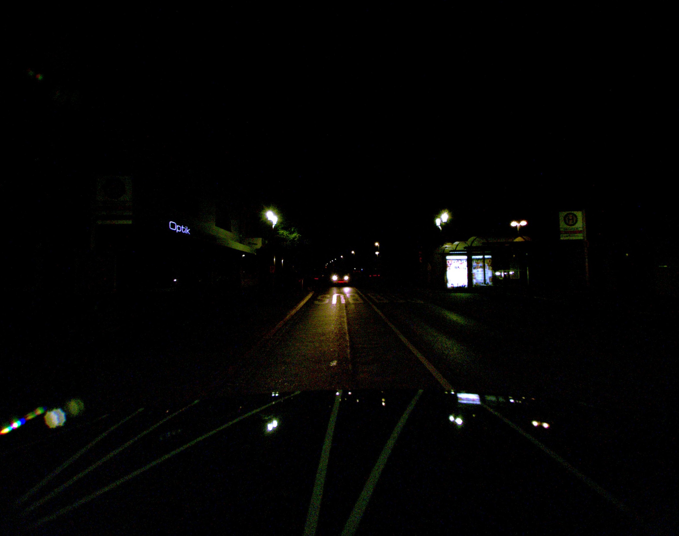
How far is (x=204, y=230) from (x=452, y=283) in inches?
572

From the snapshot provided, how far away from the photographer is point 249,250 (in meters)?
17.2

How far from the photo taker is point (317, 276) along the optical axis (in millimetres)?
30779

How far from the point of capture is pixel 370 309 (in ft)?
30.8

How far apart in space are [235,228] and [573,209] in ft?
106

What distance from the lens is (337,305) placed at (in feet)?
35.7

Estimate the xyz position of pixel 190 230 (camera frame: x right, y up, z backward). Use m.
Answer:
(-6.60, 1.76, -10.48)

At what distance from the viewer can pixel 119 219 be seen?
4737 mm

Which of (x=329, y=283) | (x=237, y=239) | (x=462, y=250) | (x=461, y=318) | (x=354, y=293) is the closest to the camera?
(x=461, y=318)

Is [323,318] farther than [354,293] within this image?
No

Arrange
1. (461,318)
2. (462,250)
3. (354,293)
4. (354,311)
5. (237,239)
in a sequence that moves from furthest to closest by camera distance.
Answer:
(237,239) → (354,293) → (462,250) → (354,311) → (461,318)

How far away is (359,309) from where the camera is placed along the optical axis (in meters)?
9.49

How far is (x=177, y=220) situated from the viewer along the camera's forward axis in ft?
37.4

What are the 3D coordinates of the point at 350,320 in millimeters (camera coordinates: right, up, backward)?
(322, -1581, -7585)

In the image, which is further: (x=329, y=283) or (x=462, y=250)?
(x=329, y=283)

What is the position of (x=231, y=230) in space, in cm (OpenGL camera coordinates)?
(-783, 287, -1700)

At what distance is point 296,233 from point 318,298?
5849 mm

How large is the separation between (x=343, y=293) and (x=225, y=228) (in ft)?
31.4

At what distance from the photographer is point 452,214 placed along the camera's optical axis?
4320cm

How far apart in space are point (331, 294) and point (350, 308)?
6122 millimetres

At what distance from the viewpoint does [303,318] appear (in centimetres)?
829

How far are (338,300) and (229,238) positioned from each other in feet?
31.6
